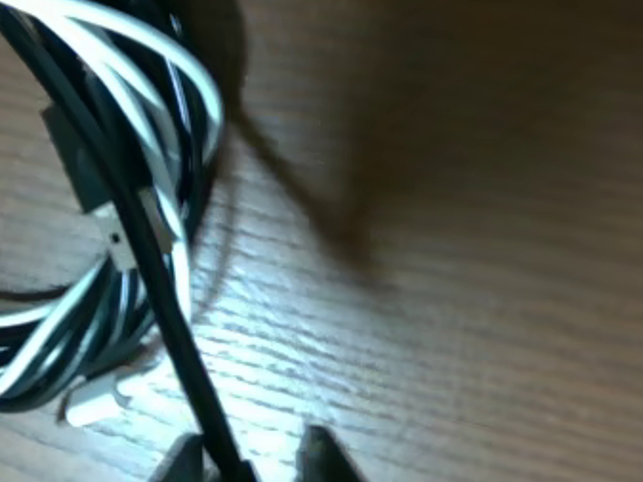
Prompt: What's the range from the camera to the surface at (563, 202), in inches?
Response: about 5.0 in

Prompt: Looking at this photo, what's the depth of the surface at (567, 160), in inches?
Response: about 4.9 in

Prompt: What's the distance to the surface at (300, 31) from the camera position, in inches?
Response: about 4.8 in

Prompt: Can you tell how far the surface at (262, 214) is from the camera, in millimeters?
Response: about 130 mm

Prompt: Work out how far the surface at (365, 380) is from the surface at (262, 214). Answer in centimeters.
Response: about 4.3 cm

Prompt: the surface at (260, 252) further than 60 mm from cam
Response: yes

